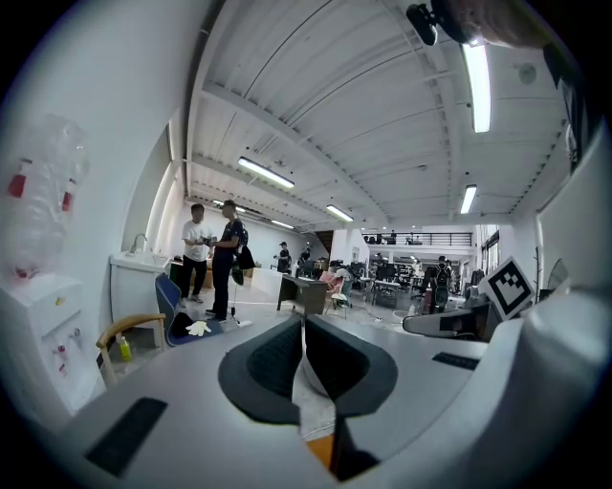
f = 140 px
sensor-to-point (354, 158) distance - 2.1 m.
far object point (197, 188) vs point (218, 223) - Point (218, 223).
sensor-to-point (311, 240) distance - 5.8 m.
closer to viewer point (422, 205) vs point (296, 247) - Point (422, 205).
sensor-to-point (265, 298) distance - 3.3 m.
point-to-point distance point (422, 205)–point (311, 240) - 4.0 m.
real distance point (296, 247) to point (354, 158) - 3.9 m.
